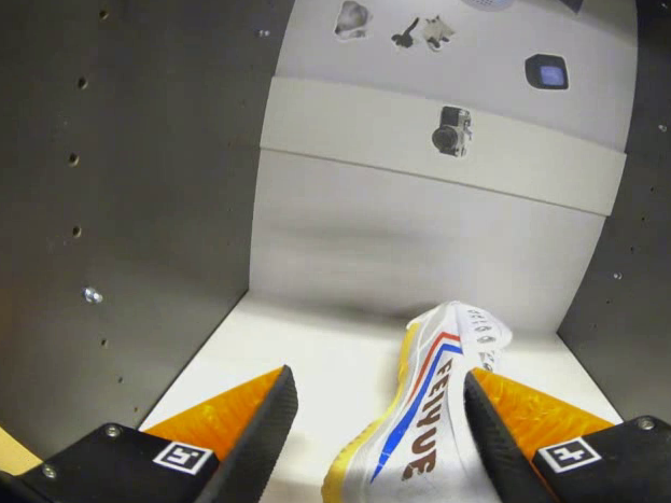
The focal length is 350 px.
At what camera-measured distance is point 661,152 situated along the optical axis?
7.77 inches

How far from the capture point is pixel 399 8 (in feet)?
0.793

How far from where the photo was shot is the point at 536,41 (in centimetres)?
23.3

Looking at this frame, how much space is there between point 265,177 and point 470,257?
20.3 cm

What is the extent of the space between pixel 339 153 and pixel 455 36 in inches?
6.48

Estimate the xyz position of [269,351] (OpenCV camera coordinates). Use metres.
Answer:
(-0.052, 0.088, 0.258)

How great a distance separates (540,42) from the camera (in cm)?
23.3

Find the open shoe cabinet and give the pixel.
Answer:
(9, 147)

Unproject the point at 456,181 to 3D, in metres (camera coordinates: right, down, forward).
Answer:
(0.101, -0.068, 0.281)

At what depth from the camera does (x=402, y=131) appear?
10.70 inches

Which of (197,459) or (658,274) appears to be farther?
(658,274)

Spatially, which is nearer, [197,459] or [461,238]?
[197,459]

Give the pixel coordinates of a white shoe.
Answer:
(417, 427)

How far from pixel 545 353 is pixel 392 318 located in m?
0.161

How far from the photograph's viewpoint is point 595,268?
29.0cm

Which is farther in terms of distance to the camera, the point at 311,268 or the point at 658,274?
the point at 311,268

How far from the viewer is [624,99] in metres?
0.234

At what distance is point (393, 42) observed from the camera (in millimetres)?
254

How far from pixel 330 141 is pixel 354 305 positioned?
175mm
